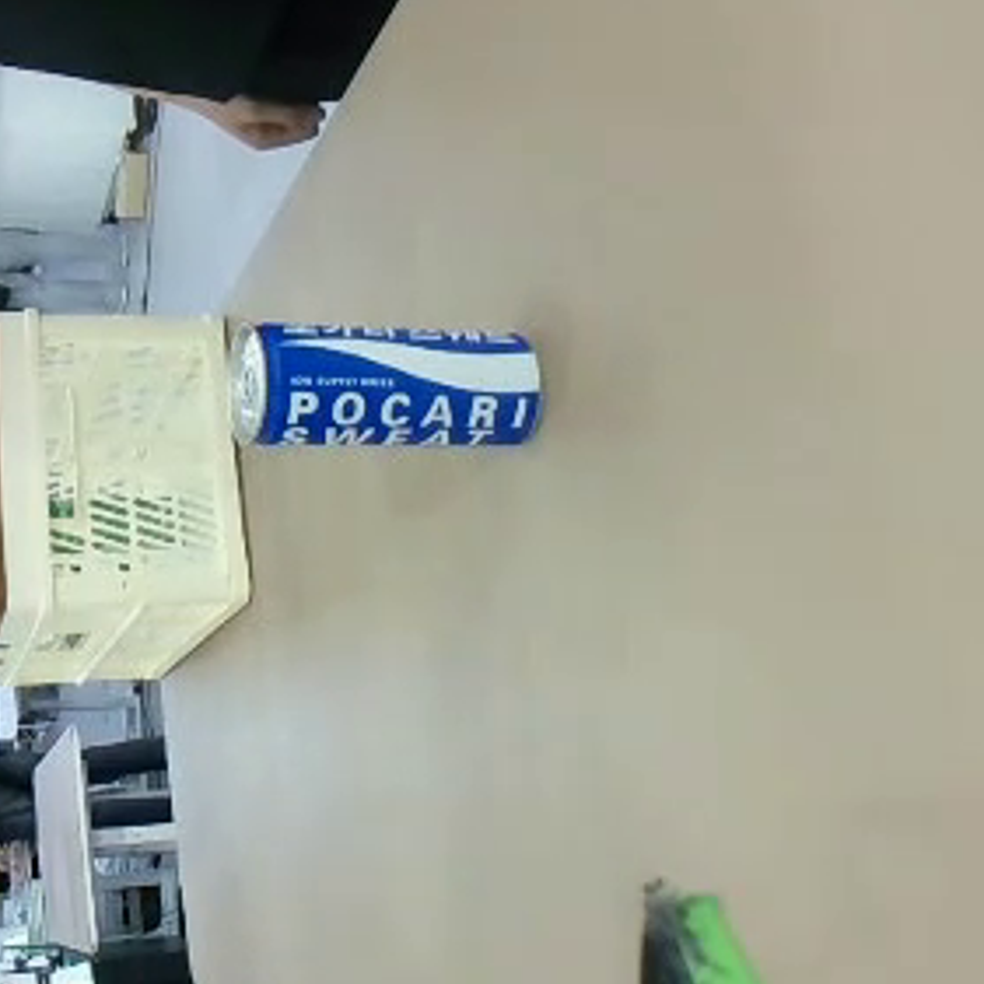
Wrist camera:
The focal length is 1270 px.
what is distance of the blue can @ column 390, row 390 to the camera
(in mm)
514

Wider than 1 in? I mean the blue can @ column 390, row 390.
yes

